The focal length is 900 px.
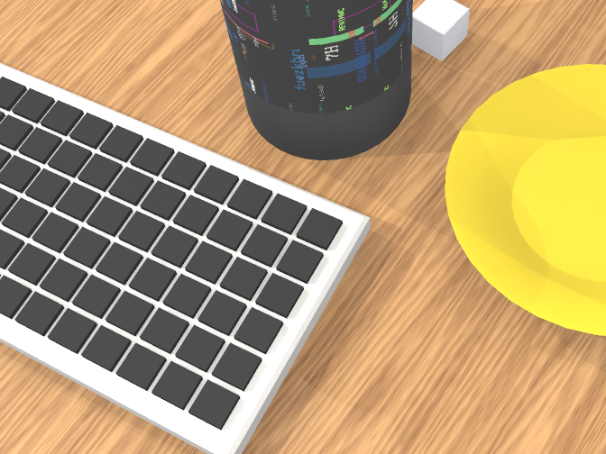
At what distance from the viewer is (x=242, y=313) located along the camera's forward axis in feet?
1.321

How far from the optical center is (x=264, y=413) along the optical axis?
39.4 centimetres

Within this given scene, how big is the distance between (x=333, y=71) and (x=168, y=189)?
10.2 centimetres

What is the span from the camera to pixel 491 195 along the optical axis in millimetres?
426

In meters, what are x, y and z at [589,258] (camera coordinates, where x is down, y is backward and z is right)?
(0.014, -0.412, 0.131)

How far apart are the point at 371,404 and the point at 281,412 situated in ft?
0.129

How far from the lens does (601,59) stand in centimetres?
47.1

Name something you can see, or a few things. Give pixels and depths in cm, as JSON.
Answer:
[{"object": "plate", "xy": [588, 198], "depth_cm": 42.7}, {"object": "keyboard", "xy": [109, 244], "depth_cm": 42.8}, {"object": "block", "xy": [439, 26], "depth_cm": 46.4}]

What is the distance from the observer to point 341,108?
0.420m

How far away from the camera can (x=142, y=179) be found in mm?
441

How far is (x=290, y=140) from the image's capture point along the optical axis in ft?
1.468

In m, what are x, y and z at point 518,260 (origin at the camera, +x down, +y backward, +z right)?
(0.015, -0.407, 0.098)

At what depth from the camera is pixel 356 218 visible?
42.2 centimetres

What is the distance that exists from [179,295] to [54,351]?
61 millimetres

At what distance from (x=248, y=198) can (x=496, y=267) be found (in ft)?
0.395
